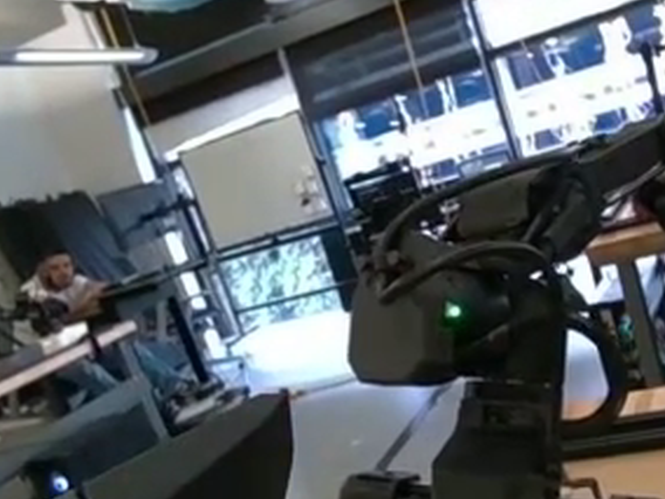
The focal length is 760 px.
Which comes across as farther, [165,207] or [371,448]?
[165,207]

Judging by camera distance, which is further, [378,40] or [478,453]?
[378,40]

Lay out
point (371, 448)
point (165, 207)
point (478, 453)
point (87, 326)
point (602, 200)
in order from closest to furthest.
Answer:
point (478, 453) < point (602, 200) < point (371, 448) < point (87, 326) < point (165, 207)

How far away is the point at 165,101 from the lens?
4.94 metres

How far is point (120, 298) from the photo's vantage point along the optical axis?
423.2 cm

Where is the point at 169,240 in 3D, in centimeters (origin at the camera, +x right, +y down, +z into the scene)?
(-92.1, -4.7, 469.0)

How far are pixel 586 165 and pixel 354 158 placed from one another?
4.01 metres

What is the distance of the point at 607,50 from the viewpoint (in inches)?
147.80

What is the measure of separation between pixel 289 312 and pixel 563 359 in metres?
4.26

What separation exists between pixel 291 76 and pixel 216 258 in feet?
3.86

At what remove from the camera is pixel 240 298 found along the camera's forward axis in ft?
15.65

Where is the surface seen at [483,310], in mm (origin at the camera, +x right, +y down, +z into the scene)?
(79, 32, 387)

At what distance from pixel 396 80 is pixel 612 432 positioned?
3.60m

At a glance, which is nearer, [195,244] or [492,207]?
[492,207]

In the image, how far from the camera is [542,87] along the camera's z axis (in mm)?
3936

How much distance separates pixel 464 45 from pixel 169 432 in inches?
102.67

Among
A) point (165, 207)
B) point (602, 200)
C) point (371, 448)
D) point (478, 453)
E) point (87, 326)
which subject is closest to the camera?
point (478, 453)

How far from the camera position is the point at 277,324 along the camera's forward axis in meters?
4.69

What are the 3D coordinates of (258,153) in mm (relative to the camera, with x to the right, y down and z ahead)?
(-403, -554, 4611)

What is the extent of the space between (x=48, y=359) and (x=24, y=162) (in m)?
1.48

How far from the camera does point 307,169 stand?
14.749ft

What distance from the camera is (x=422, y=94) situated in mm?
4240

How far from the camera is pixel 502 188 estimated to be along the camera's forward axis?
0.44 meters
